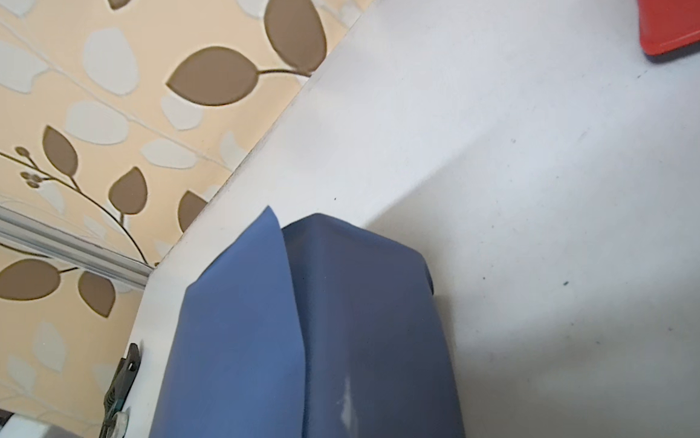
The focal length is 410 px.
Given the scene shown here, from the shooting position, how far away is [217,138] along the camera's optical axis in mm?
584

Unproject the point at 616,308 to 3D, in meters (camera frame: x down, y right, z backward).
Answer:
(0.028, 0.086, -0.129)

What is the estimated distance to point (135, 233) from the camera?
0.72 meters

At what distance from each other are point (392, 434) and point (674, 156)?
0.409 feet

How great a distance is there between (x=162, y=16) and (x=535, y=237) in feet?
1.55

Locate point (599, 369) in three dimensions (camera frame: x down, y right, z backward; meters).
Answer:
(0.045, 0.079, -0.125)

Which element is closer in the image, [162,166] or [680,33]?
[680,33]

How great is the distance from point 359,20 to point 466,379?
1.256 ft

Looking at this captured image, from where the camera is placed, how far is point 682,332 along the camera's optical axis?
113 mm

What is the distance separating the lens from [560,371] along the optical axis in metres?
0.13

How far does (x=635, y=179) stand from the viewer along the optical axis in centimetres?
14.2

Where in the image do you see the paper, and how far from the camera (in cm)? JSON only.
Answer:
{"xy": [245, 399], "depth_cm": 12.5}

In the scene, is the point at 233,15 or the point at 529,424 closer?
the point at 529,424

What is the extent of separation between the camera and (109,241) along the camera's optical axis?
28.88 inches

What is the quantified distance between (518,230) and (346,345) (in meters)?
0.09

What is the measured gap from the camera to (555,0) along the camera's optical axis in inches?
8.43

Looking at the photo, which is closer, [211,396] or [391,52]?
[211,396]

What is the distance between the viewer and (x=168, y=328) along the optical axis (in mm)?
509
